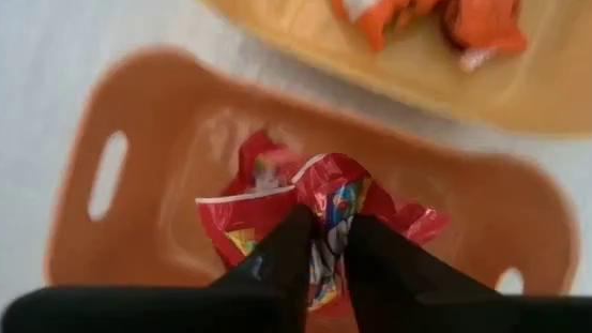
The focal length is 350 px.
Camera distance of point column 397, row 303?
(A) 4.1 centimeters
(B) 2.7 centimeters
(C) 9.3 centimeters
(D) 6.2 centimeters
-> D
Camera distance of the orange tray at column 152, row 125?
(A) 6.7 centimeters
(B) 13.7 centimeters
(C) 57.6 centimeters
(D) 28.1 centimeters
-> B
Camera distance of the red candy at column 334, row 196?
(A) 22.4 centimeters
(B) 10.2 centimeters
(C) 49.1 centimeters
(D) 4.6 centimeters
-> B
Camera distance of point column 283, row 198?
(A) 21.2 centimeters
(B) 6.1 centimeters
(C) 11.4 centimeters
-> C
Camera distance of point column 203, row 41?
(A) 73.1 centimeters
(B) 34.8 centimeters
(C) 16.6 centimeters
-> C
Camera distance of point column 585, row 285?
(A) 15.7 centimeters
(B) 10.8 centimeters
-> A
